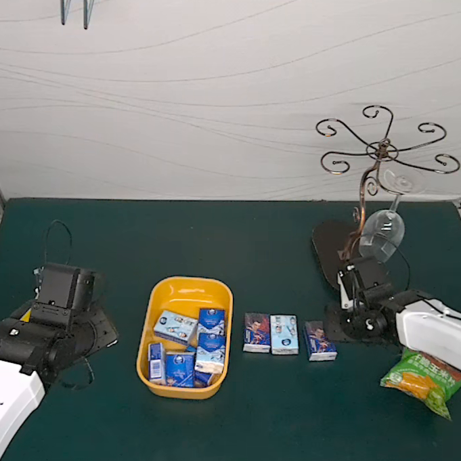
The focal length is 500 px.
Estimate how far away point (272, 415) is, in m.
0.904
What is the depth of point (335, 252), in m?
1.120
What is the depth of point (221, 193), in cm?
125.8
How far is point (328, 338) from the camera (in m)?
0.861
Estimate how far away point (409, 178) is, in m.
0.803
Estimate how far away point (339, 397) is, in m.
0.936
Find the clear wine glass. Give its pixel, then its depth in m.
(382, 236), 0.907 m
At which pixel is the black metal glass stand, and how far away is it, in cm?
(336, 246), 111.5 cm
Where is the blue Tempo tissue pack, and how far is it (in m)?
(179, 367), 0.900 m
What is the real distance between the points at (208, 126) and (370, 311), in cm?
59.3
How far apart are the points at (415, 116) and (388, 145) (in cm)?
26.4
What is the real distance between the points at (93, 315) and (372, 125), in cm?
61.0
